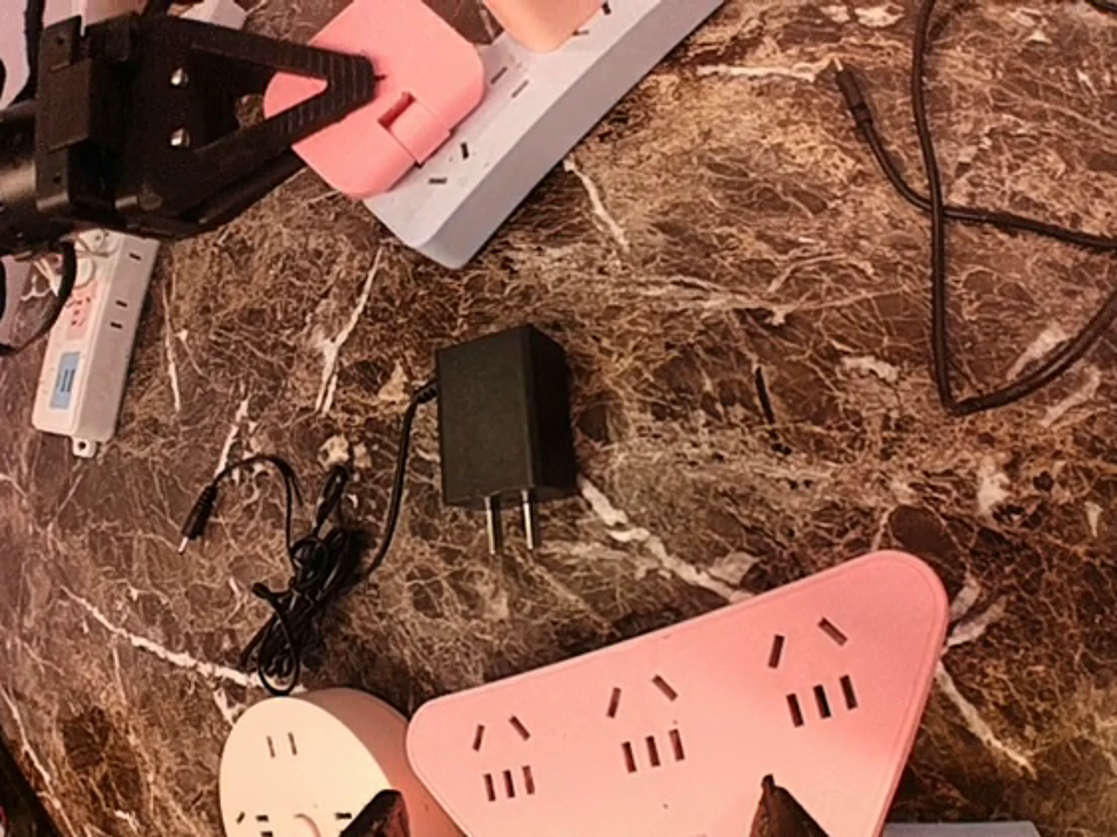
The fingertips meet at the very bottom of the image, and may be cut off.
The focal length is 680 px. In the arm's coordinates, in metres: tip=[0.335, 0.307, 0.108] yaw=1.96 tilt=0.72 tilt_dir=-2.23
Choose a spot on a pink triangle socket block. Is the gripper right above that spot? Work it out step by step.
Pink triangle socket block: at (603, 774)
Going straight down, the gripper lands at: (686, 741)
Gap right in the image ≈ -0.021 m
Gap up in the image ≈ -0.010 m
Image right, in the arm's axes = (cos(yaw), sin(yaw)) = (cos(1.96), sin(1.96)) = (-0.379, 0.925)
Image up, in the arm's axes = (-sin(yaw), cos(yaw)) = (-0.925, -0.379)
Move = gap right × image right + gap up × image up = -0.021 × (-0.379, 0.925) + (-0.010) × (-0.925, -0.379) = (0.017, -0.016) m
Target = tip + move = (0.335, 0.307) + (0.017, -0.016) = (0.352, 0.291) m
Length of the move = √(0.017² + (-0.016)²) = 0.023 m
Lined up (within 0.02 m)? 0.023 ≥ 0.02, so no
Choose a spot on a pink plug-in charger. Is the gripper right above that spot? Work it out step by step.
Pink plug-in charger: at (430, 70)
Going straight down, the gripper lands at: (686, 741)
Gap right in the image ≈ -0.069 m
Gap up in the image ≈ 0.197 m
Image right, in the arm's axes = (cos(yaw), sin(yaw)) = (cos(1.96), sin(1.96)) = (-0.379, 0.925)
Image up, in the arm's axes = (-sin(yaw), cos(yaw)) = (-0.925, -0.379)
Move = gap right × image right + gap up × image up = -0.069 × (-0.379, 0.925) + 0.197 × (-0.925, -0.379) = (-0.156, -0.138) m
Target = tip + move = (0.335, 0.307) + (-0.156, -0.138) = (0.179, 0.169) m
Length of the move = √((-0.156)² + (-0.138)²) = 0.208 m
Lined up (within 0.02 m)? 0.208 ≥ 0.02, so no
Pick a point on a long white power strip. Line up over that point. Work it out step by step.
Long white power strip: at (549, 98)
Going straight down, the gripper lands at: (686, 741)
Gap right in the image ≈ -0.038 m
Gap up in the image ≈ 0.190 m
Image right, in the arm's axes = (cos(yaw), sin(yaw)) = (cos(1.96), sin(1.96)) = (-0.379, 0.925)
Image up, in the arm's axes = (-sin(yaw), cos(yaw)) = (-0.925, -0.379)
Move = gap right × image right + gap up × image up = -0.038 × (-0.379, 0.925) + 0.190 × (-0.925, -0.379) = (-0.161, -0.107) m
Target = tip + move = (0.335, 0.307) + (-0.161, -0.107) = (0.174, 0.200) m
Length of the move = √((-0.161)² + (-0.107)²) = 0.193 m
Lined up to begin with (within 0.02 m)? 0.193 ≥ 0.02, so no
